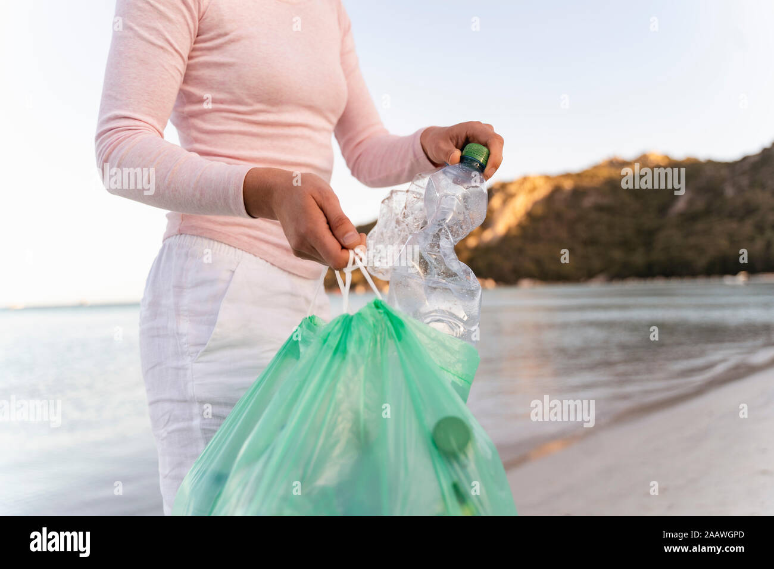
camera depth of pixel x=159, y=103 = 0.980 m.
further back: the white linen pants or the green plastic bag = The white linen pants.
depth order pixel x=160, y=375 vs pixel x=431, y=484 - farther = Pixel x=160, y=375.
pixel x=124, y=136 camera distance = 0.934 m.
